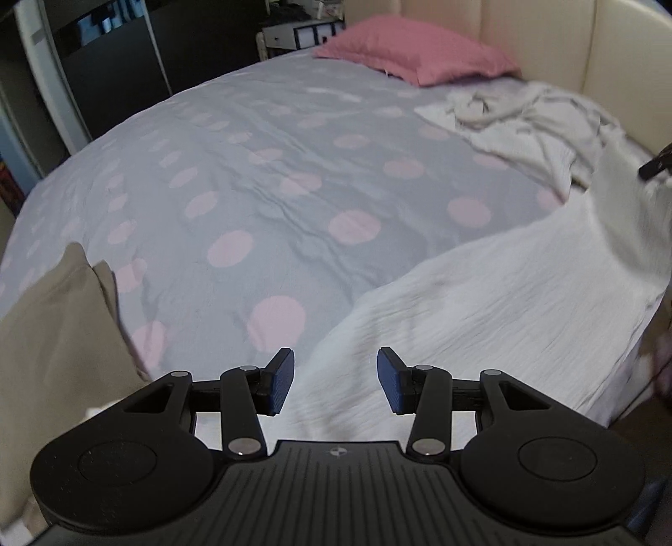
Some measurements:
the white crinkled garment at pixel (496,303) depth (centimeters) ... 34.4
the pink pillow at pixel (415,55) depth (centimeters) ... 84.4
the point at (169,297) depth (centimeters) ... 38.8
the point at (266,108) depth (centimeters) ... 77.6
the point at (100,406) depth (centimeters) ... 24.5
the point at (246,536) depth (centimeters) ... 3.6
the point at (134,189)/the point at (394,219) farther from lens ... point at (134,189)
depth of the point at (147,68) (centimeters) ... 145.2
